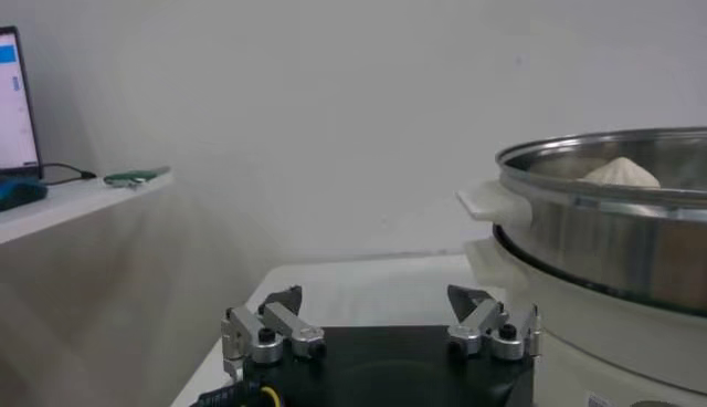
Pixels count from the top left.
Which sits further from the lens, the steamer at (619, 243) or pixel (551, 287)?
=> Pixel (551, 287)
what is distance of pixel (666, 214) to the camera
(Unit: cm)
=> 19.9 cm
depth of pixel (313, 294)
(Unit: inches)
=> 22.9 in
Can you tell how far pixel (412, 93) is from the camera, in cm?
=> 60.9 cm
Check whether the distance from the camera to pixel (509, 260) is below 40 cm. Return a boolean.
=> True
